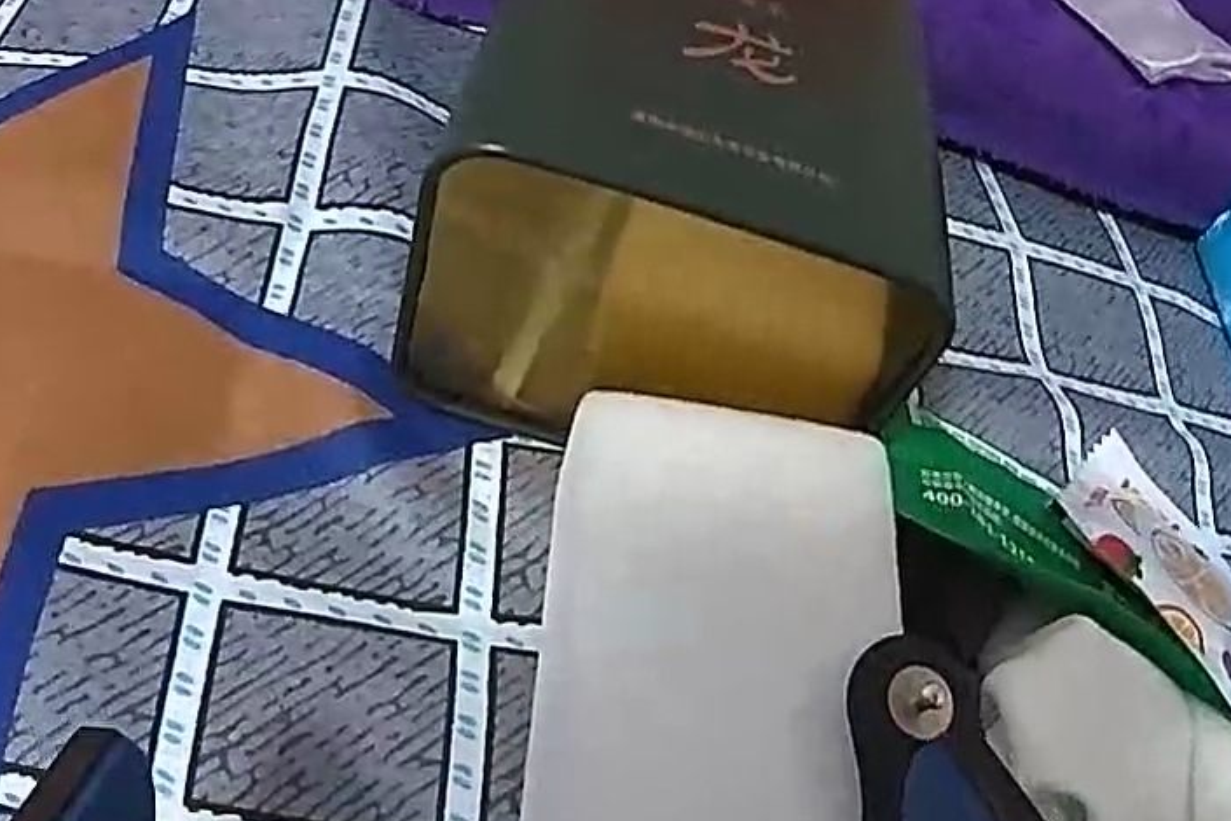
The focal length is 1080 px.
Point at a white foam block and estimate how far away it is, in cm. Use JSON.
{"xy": [725, 547], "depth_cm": 14.8}
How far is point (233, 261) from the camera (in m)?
0.20
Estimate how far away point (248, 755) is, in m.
0.15
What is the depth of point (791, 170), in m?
0.15
